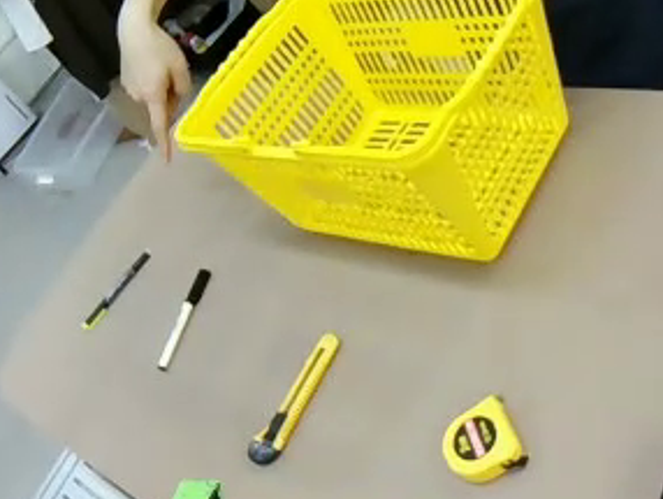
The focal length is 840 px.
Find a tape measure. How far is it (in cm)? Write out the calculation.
Position in the image: (481, 444)
Edge pixels: (446, 460), (512, 427)
Apparent size = sqrt((512 - 446)^2 + (460 - 427)^2) = 74 px
Actual size: about 6.0 cm
Distance from the camera = focal length * actual size / apparent size = 840 * 6.0 / 74 = 68.1 cm
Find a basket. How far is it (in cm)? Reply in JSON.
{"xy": [388, 107], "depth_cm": 100.4}
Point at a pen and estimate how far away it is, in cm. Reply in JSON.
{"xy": [140, 263], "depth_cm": 107.1}
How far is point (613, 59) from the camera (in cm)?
101.0
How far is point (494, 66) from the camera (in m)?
0.701
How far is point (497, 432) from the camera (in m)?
0.649
